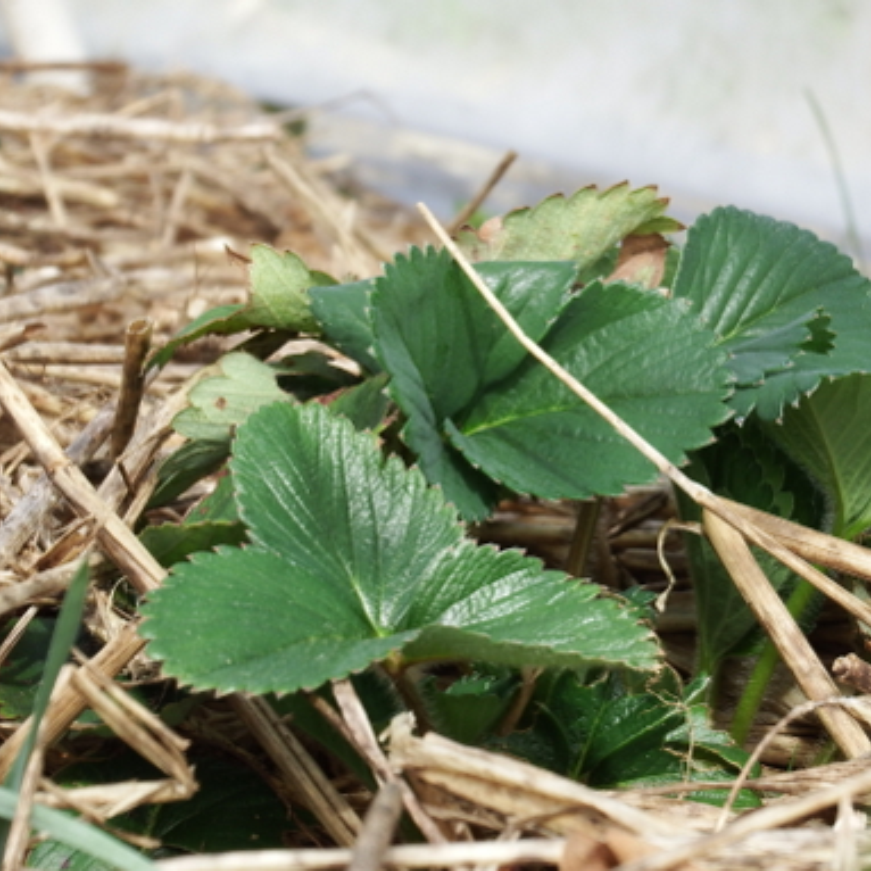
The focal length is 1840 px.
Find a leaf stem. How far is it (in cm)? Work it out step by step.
Position in the image: (767, 667)
Edge pixels: (733, 737), (808, 583)
Apparent size = sqrt((808 - 733)**2 + (737 - 583)**2) = 171 px
True size ~ 3.8 cm
Depth = focal length * true size / apparent size = 1840 * 3.8 / 171 = 40.9 cm
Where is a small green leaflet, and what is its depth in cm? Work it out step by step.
Position in the image: (360, 576)
Edge pixels: (178, 567), (646, 631)
Apparent size = sqrt((646 - 178)**2 + (631 - 567)**2) = 472 px
True size ~ 9.6 cm
Depth = focal length * true size / apparent size = 1840 * 9.6 / 472 = 37.4 cm
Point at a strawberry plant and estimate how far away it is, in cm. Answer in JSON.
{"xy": [505, 426], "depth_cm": 41.8}
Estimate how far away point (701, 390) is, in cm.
40.0
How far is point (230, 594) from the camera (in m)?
0.356
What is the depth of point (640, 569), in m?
0.476
